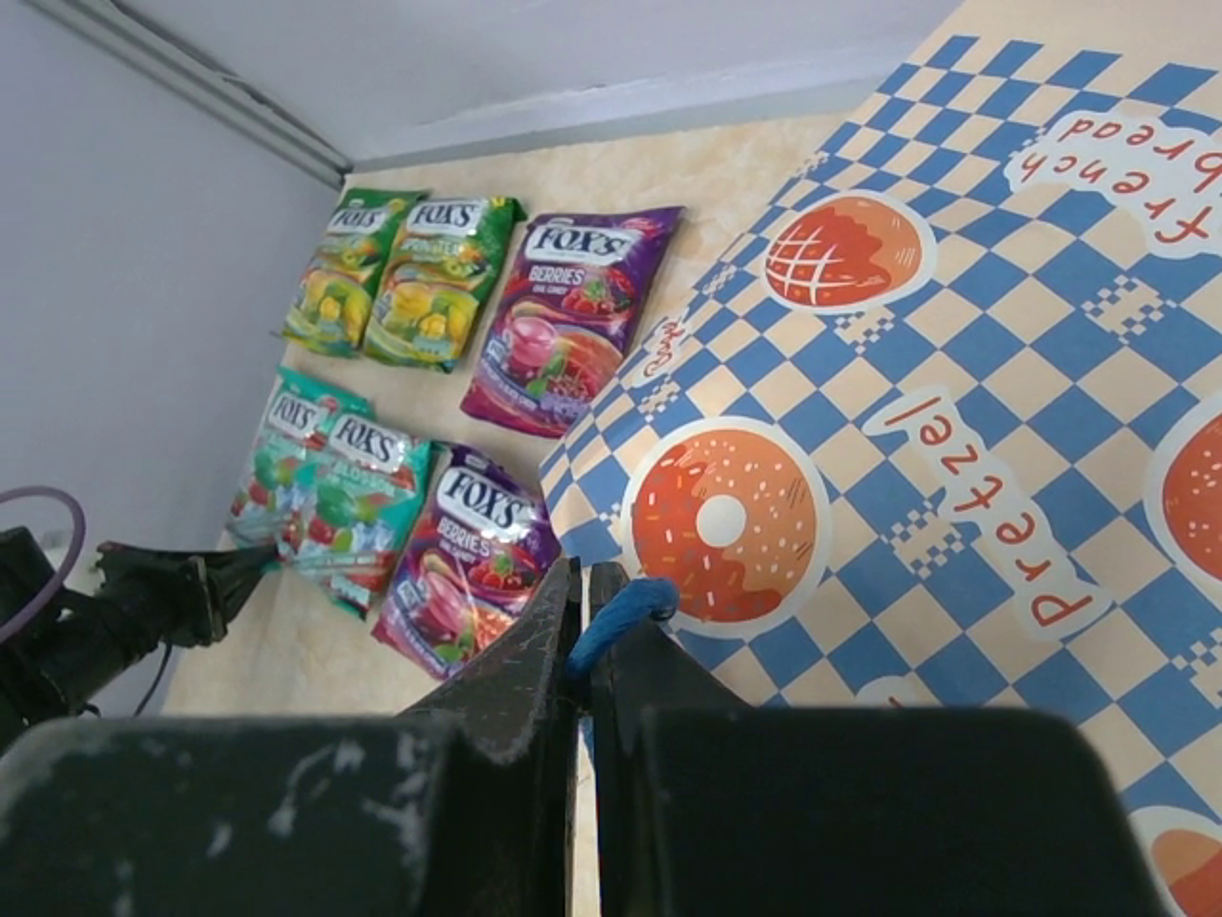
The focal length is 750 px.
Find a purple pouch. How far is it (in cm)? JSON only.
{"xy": [583, 272], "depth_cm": 48.4}
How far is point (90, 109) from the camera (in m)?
0.660
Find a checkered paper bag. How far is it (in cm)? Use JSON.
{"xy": [913, 449], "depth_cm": 14.9}
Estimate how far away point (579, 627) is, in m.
0.106
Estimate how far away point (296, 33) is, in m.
0.620
